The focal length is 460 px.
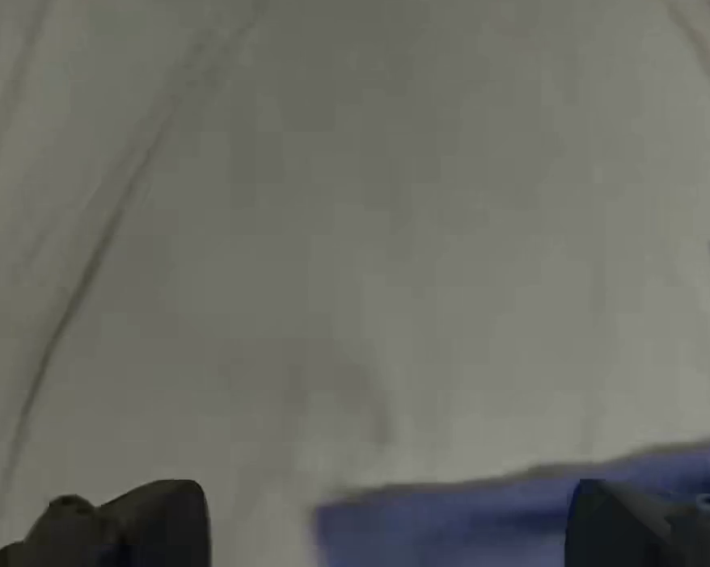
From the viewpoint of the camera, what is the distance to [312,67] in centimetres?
28.8

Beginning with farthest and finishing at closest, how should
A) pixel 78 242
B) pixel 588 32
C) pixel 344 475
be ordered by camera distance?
pixel 588 32
pixel 78 242
pixel 344 475

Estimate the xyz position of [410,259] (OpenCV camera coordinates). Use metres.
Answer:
(0.026, -0.011, 0.218)

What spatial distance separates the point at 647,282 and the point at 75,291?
0.987ft

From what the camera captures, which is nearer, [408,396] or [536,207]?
[408,396]

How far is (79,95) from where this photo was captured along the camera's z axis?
0.844 ft

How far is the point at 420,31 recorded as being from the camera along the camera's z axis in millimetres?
331

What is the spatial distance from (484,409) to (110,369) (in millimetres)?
159

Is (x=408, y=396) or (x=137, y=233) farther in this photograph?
(x=137, y=233)

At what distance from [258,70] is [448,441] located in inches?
9.93

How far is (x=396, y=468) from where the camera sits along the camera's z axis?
169mm

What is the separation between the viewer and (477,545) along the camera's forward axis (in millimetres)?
155

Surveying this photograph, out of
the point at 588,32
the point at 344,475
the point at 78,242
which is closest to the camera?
the point at 344,475

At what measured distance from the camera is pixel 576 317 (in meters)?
0.211

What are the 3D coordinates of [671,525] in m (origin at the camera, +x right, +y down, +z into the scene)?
(0.057, 0.045, 0.063)

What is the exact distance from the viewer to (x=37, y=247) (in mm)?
200

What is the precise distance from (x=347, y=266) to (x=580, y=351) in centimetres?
11.9

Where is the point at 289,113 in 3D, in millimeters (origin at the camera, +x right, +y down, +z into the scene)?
(-40, -101, 261)

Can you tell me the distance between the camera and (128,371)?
176 mm

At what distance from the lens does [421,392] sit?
18.6 cm

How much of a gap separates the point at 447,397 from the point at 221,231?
12.9cm

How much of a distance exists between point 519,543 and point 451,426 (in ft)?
0.186

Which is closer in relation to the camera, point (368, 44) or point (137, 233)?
point (137, 233)
